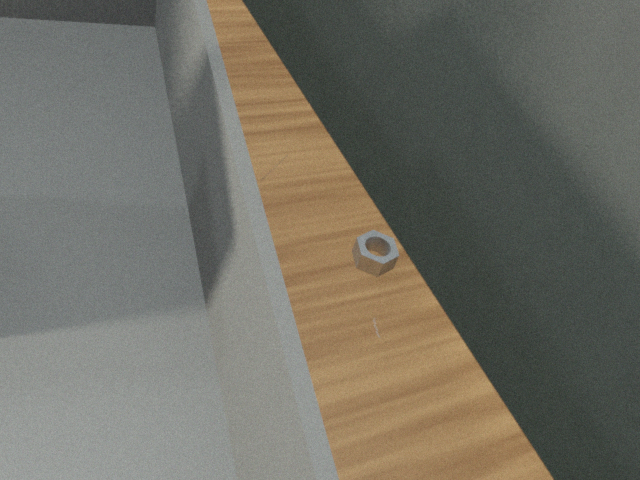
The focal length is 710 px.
Query: Give me the depth of the surface at (54, 276). Answer in meters. No need to be exact.
Result: 0.25 meters.
Query: i need the depth for the surface at (453, 181)
Answer in meters. No need to be exact.
Result: 0.55 meters.
Query: Is the nut at (378, 246) at a shallower depth than the surface at (28, 278)?
Result: No.
Query: Is it the case that the surface at (311, 478) is closer to the camera than the surface at (157, 23)?
Result: Yes.
Query: From the nut at (378, 246), how far is the surface at (157, 23), in meters? No need to be exact.
Result: 0.17 meters.
